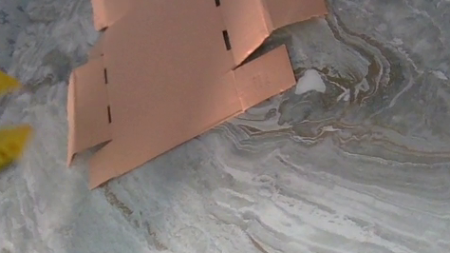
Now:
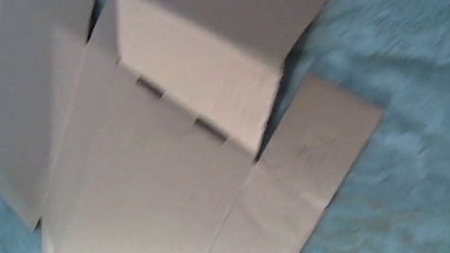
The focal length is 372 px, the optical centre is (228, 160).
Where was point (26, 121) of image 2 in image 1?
[184, 70]
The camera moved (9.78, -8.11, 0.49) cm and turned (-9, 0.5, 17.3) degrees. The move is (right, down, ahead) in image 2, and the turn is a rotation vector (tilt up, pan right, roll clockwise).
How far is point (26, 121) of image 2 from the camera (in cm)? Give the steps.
In image 1: (184, 70)
Lens distortion: small
Corrected for the turn = (184, 70) rotated by (9, -0.5, -17.3) degrees = (143, 25)
Parallax in x = 143 - 26 = 117 px
Pixels from centre = 143 - 228 = -85 px
Depth = (focal length * move right - pixels from centre * move ahead) / parallax = (372 * 9.78 - (-85) * 0.49) / 117 = (3638.16 - (-41.65)) / 117 = 3679.81 / 117 = 31.5 cm
